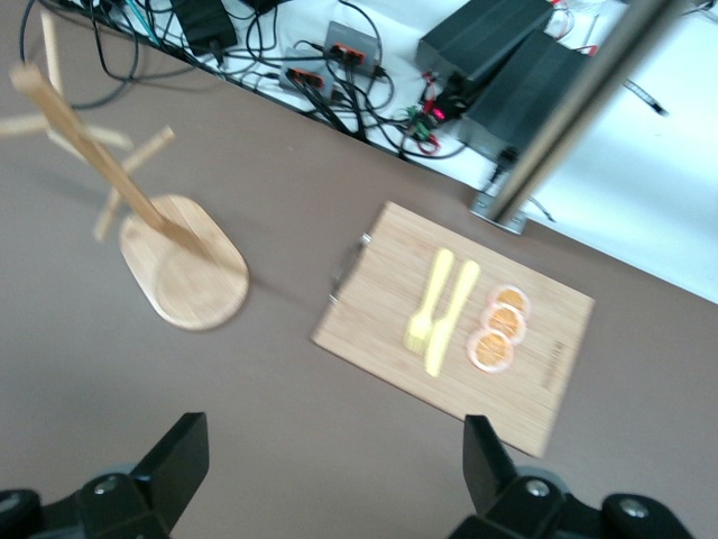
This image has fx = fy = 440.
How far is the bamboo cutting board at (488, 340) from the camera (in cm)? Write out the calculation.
Real size ≈ 33.0 cm
Edges: (352, 272), (568, 380)
Size in the image = √((568 − 352)² + (380 − 272)²) = 241 px
Depth = focal length × real size / size in the image = 440 × 33.0 / 241 = 60.2 cm
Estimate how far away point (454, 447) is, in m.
0.56
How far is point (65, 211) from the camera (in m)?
0.64
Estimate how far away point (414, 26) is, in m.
0.80
